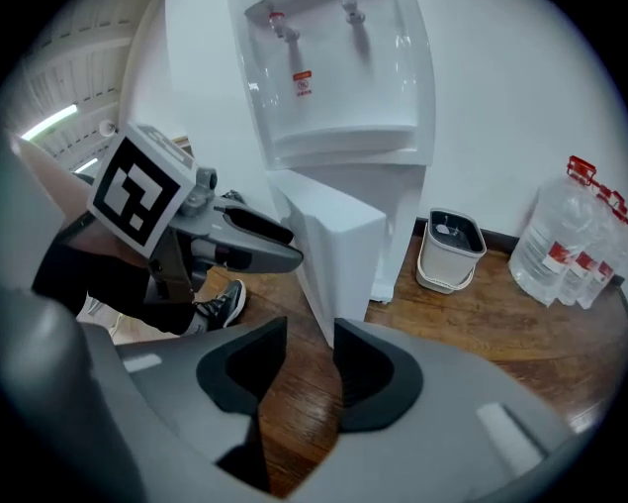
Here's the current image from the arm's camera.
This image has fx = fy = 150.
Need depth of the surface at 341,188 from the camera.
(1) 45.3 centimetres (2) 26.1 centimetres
(2)
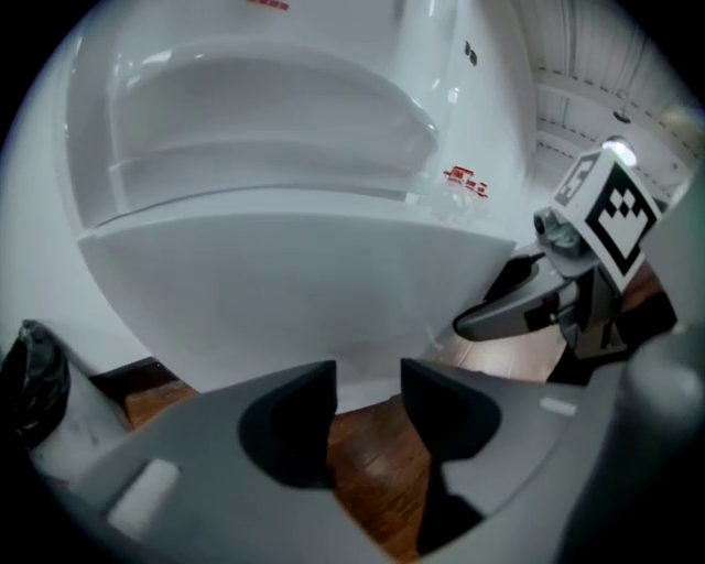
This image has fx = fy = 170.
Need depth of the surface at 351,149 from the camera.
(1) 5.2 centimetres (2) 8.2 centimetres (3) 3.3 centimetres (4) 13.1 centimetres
(2)
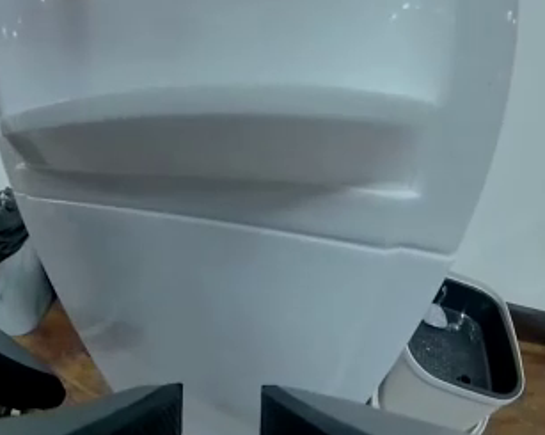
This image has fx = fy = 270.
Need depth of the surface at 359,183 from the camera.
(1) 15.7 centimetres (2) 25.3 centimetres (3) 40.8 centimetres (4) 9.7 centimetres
(4)
